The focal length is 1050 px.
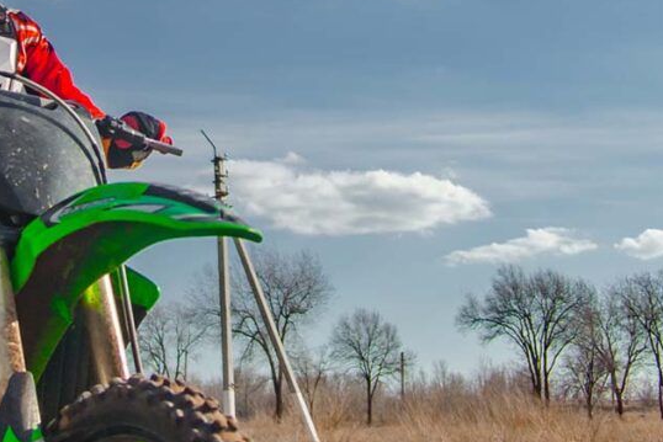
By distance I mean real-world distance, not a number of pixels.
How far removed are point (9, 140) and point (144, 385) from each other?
92 cm

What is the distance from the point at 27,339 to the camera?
9.63 feet

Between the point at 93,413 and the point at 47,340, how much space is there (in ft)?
1.22

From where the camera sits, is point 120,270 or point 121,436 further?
point 120,270

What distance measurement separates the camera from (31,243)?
108 inches

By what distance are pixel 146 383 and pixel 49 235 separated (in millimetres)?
467

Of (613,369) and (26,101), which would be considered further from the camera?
(613,369)

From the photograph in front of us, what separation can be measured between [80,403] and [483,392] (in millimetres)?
22912

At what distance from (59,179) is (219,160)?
17.9 meters

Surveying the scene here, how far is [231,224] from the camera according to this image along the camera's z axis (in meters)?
2.54

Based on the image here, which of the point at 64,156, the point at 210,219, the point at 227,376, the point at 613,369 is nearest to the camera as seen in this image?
the point at 210,219

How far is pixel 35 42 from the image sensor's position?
14.1ft

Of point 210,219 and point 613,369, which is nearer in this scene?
point 210,219

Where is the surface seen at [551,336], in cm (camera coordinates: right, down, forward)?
(1400, 744, 6902)

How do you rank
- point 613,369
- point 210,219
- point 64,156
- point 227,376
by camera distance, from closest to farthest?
point 210,219, point 64,156, point 227,376, point 613,369

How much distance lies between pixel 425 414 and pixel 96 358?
21.7 m

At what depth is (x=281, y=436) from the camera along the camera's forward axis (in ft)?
77.9

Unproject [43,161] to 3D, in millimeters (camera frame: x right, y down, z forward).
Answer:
(-845, -174, 3038)

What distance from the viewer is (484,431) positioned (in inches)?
790

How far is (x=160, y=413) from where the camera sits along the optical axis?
8.14 ft

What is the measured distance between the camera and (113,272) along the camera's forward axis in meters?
3.20

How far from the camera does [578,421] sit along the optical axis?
20.2m

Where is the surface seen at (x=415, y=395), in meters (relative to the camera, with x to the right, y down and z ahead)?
(3.29, 6.90, 41.95)
